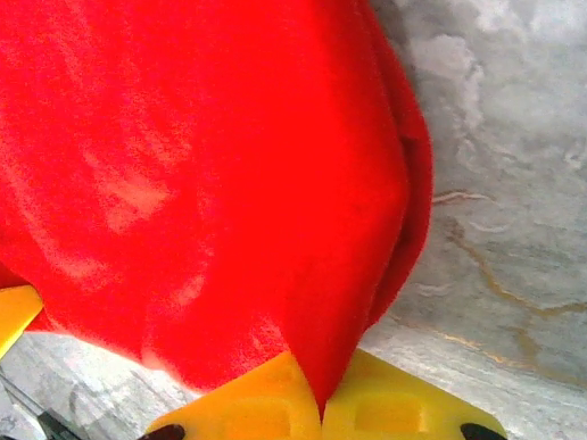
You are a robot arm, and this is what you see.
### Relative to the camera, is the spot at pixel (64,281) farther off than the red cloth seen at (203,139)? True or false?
True

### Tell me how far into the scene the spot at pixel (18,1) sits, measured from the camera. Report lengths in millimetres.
149 millimetres

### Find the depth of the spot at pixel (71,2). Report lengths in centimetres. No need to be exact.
13 centimetres

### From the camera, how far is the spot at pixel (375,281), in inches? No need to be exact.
3 inches

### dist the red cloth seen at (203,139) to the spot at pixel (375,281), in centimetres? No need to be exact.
6 centimetres

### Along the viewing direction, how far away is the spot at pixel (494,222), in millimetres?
80 millimetres

